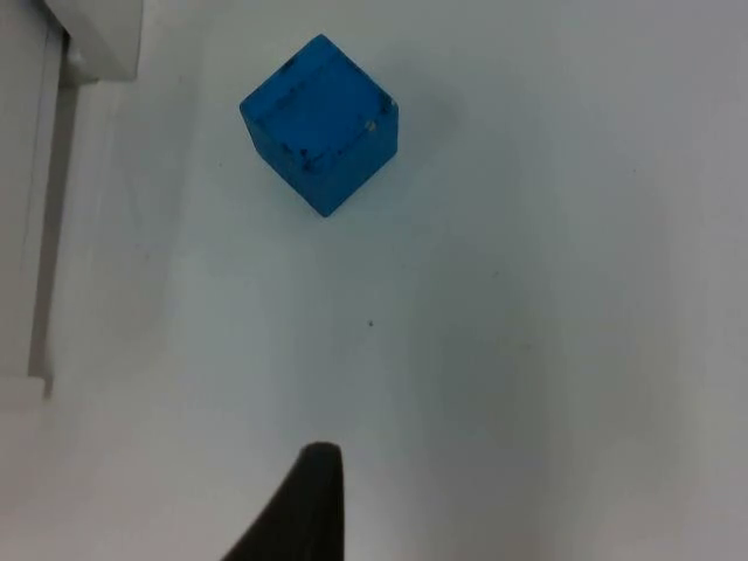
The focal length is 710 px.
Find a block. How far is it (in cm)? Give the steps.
Location: (319, 123)
Endpoints: (275, 72), (371, 176)
Apparent size = √((371 - 275)² + (176 - 72)²) = 142 px
Physical size ≈ 6.5 cm
Depth = focal length × physical size / apparent size = 710 × 6.5 / 142 = 32.5 cm
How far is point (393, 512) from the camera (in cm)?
31.2
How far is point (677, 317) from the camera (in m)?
0.329
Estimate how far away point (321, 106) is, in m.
0.305
